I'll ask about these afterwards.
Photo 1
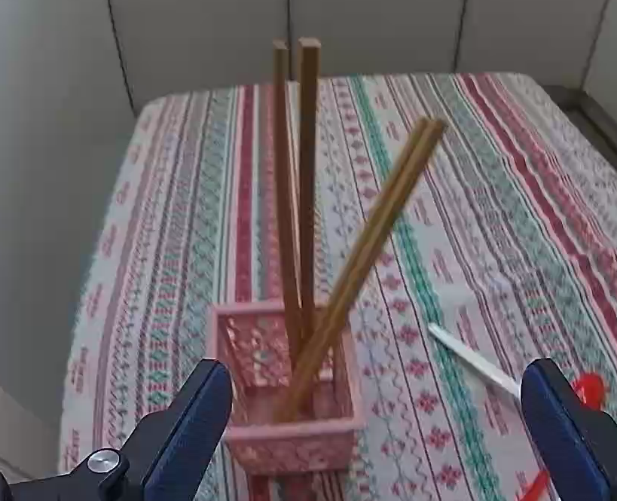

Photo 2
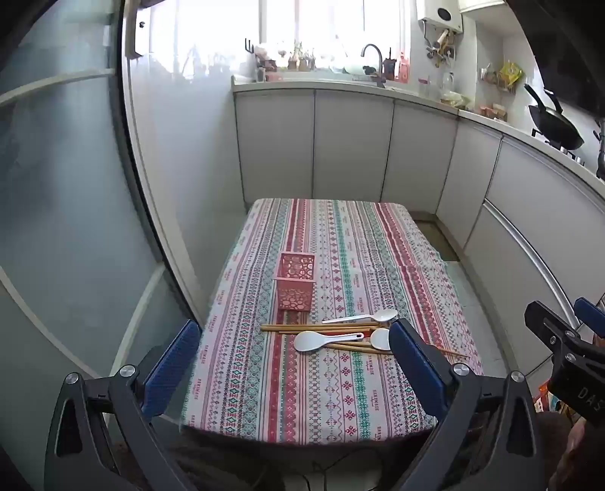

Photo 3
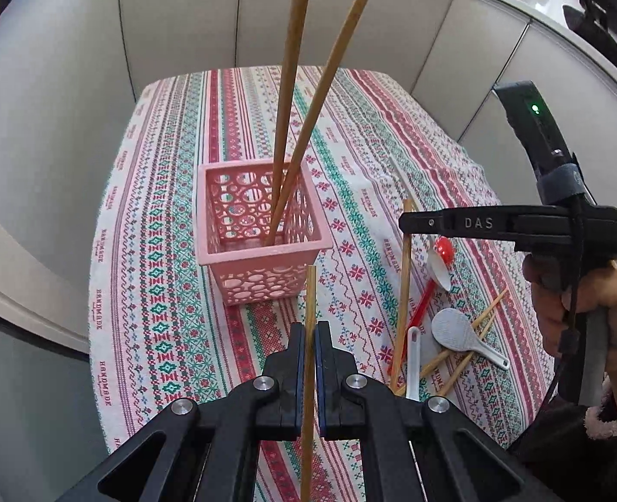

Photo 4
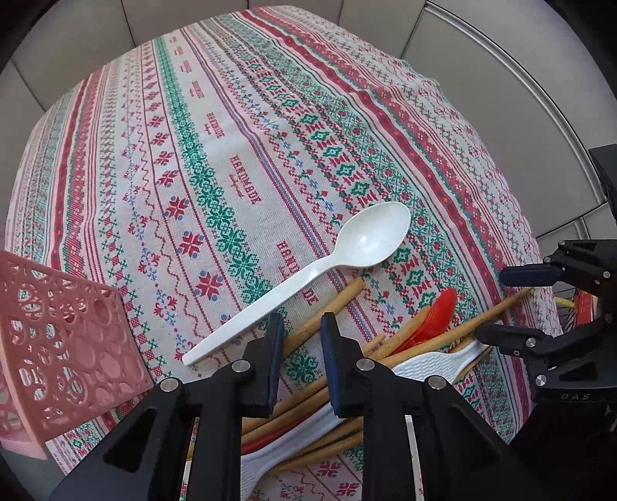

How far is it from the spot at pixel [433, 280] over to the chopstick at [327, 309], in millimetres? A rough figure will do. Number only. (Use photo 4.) 80
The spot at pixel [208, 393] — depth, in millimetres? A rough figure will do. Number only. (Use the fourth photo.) 63
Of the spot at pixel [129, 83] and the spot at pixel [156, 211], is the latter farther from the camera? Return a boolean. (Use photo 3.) false
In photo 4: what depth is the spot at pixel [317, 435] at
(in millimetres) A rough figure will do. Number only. 110
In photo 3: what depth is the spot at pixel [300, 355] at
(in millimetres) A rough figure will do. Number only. 94
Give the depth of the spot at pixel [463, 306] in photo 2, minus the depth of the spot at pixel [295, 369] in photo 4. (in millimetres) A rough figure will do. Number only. 721
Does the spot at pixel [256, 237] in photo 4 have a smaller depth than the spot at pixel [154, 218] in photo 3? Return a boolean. true
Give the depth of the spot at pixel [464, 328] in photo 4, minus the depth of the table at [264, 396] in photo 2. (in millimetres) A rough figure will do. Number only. -206
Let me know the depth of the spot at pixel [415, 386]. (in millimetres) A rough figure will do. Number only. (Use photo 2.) 77
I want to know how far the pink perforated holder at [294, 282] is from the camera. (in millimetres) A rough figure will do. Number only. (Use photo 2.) 420
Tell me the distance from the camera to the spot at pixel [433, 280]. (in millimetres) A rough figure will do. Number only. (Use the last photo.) 149
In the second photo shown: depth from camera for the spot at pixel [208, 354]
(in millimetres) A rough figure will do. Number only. 395
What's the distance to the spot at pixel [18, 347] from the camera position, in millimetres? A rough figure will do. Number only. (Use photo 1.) 519
